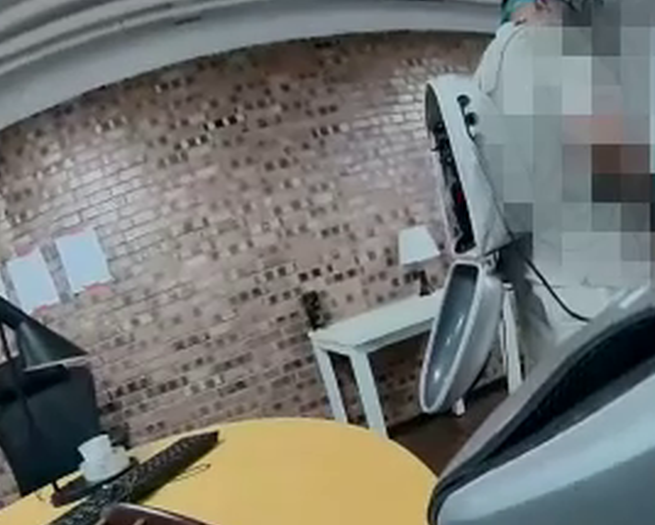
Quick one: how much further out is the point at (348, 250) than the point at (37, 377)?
0.87 m
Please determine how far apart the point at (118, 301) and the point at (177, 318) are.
0.31 m
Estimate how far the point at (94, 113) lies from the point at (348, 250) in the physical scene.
1.56 m
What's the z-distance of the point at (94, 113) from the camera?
1.78 m
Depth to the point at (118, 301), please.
1.67 m
